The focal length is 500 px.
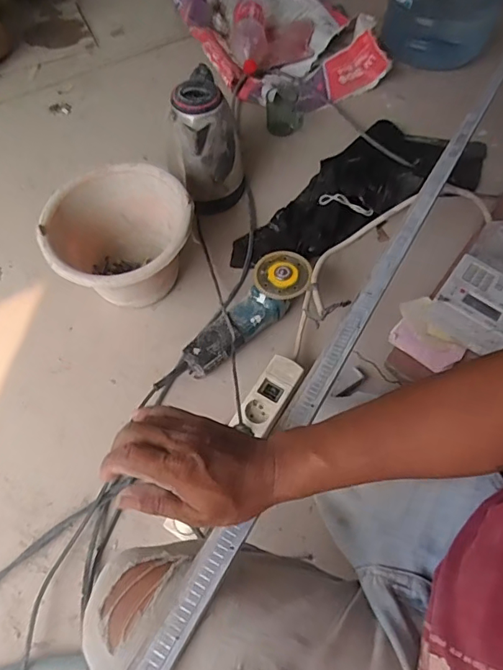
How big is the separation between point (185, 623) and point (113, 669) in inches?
2.72

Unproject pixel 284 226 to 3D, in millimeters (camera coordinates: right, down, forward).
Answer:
(67, -218, 994)

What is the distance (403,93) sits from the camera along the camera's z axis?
3.944 feet

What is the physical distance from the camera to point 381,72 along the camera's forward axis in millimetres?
1184

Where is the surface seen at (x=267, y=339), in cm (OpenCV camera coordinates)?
(2.9, 0.7, 87.3)

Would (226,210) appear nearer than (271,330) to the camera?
No

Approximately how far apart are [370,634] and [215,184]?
81.4 centimetres

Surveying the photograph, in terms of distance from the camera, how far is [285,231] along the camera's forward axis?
0.992m

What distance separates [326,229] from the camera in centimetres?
95.0

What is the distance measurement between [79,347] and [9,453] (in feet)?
0.674

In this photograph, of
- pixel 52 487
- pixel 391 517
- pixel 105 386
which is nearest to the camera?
pixel 391 517

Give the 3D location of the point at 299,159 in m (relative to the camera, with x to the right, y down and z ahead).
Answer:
(0.111, -0.404, 1.139)

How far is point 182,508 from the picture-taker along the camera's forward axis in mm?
370

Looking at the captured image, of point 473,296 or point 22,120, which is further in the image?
point 22,120

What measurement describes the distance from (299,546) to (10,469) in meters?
0.444

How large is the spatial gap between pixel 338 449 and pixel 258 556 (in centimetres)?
15.8

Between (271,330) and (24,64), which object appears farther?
(24,64)

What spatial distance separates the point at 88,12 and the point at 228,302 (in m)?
1.093

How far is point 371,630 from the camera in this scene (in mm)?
399

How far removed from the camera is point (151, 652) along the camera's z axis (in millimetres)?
362

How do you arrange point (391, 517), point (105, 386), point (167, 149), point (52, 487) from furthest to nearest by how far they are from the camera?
point (167, 149), point (105, 386), point (52, 487), point (391, 517)

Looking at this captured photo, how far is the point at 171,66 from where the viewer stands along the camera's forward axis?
45.87 inches

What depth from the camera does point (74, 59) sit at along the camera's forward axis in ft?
4.077
